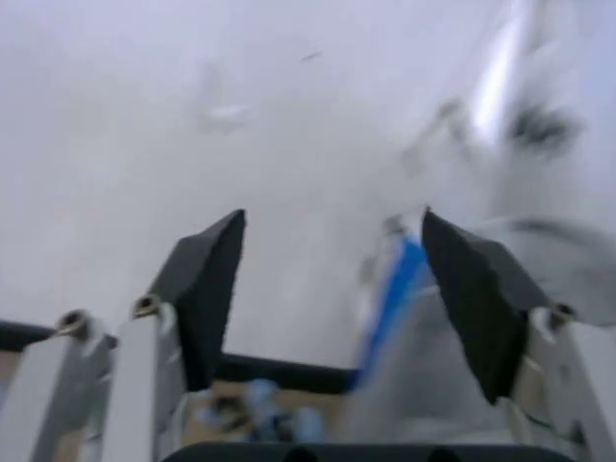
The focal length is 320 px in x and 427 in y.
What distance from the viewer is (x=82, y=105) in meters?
0.394

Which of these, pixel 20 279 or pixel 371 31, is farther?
pixel 20 279

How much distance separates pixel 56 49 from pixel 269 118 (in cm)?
25.1

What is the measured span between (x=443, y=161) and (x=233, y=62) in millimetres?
274

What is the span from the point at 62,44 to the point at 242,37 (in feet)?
0.677

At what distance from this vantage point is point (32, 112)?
39.3cm

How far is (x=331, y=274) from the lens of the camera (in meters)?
0.525

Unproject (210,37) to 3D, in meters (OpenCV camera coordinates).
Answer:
(-0.114, -0.170, 0.374)

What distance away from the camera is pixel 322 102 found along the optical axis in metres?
0.414

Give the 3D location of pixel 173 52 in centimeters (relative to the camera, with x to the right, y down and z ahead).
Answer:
(-15.9, -15.8, 37.8)

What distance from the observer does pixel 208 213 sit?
0.465 meters

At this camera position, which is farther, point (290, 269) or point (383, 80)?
point (290, 269)

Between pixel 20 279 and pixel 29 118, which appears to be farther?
pixel 20 279

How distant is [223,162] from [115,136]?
139 millimetres

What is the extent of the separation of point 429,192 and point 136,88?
1.245ft

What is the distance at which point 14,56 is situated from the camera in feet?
1.207

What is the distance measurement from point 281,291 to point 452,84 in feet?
1.105

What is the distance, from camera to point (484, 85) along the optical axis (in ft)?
1.201

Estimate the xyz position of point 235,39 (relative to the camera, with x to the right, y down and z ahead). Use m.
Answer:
(-0.085, -0.170, 0.377)

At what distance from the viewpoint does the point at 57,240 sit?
1.535 feet

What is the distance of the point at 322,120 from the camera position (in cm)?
42.3
